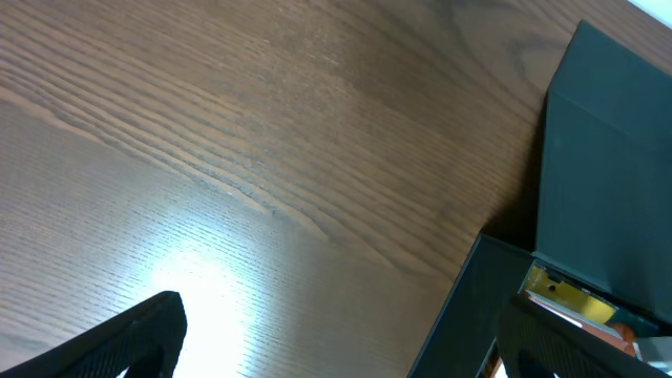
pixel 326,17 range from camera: 31.2 cm
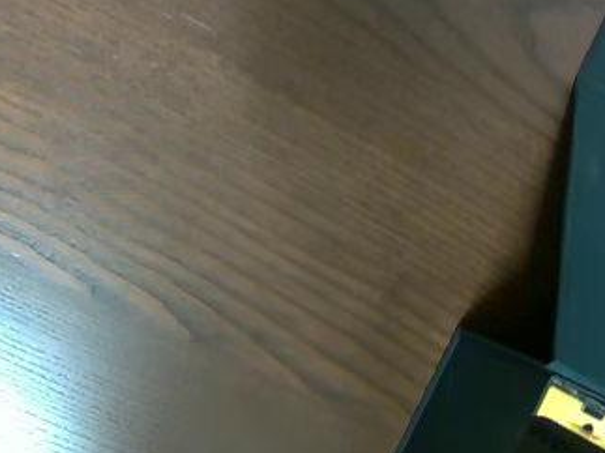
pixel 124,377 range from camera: 32.3 cm
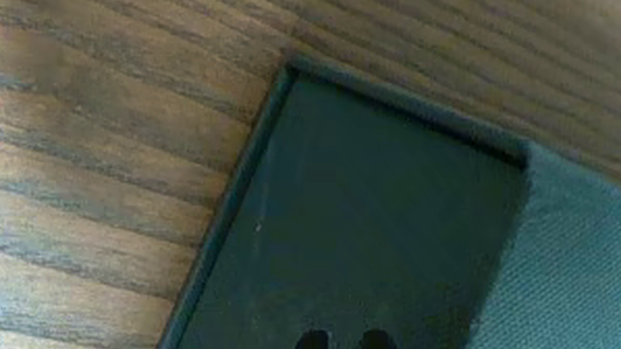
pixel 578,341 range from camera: 11.1 cm
